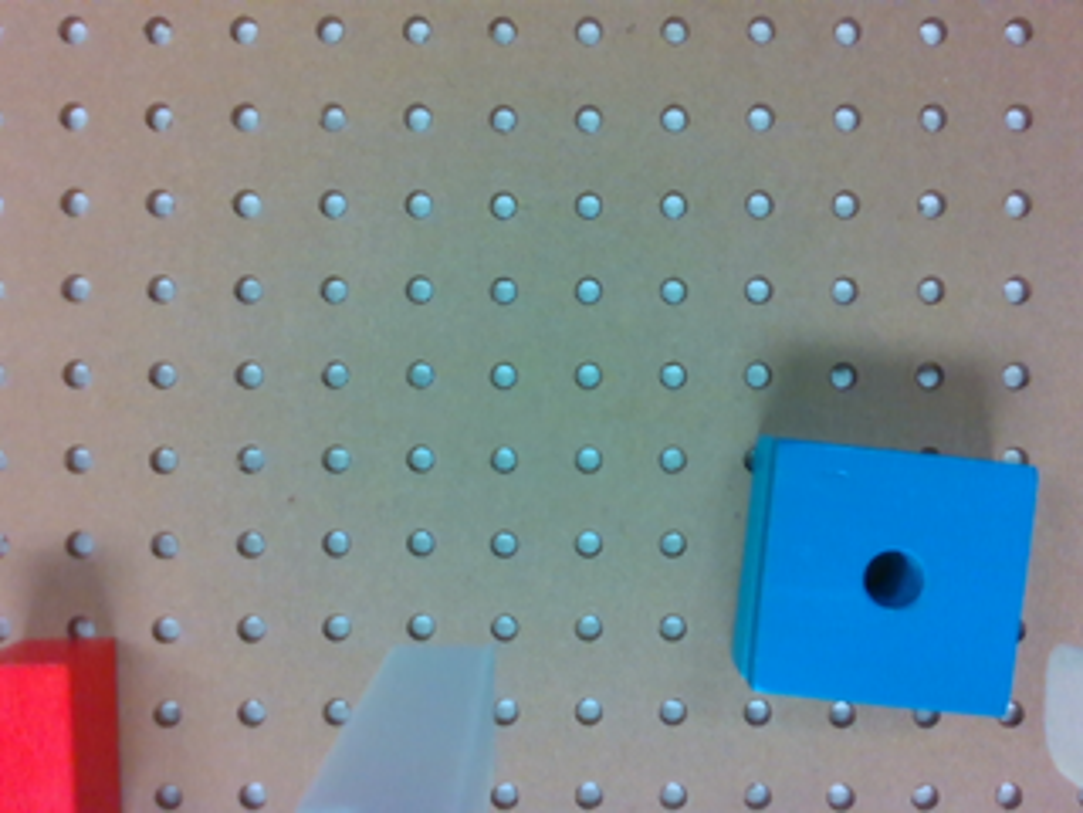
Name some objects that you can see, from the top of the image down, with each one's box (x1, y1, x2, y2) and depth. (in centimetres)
1. blue block: [734, 437, 1039, 718]; 30.3 cm
2. red block: [0, 640, 122, 813]; 28.4 cm

